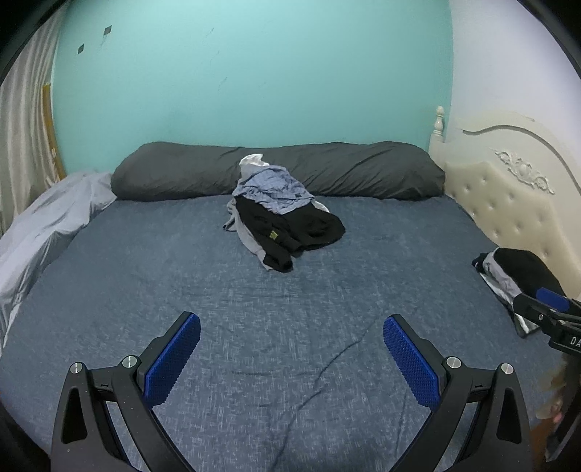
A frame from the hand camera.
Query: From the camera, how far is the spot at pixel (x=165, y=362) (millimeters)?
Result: 70mm.
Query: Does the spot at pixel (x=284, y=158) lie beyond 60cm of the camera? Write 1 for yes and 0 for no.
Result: 1
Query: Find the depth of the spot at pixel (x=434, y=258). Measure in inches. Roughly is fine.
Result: 27in.
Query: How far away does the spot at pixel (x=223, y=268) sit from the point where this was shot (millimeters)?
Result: 613mm.
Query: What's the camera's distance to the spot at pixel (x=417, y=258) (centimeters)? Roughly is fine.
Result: 69cm.
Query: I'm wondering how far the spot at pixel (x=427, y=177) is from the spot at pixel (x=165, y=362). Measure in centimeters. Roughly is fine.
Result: 126cm.
